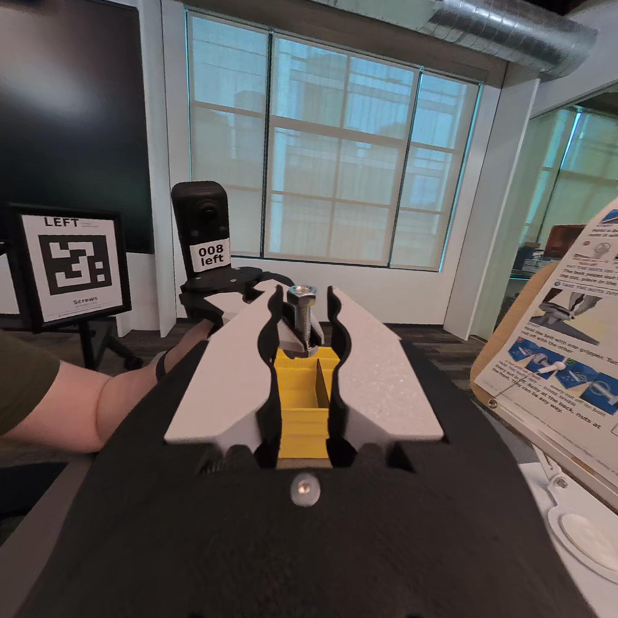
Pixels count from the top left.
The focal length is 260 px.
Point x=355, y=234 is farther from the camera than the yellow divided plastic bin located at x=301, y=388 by 2.45 m.
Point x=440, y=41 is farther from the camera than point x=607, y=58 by 0.43 m.
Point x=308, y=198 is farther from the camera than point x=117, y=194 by 1.63 m.
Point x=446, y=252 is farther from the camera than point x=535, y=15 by 1.26 m.
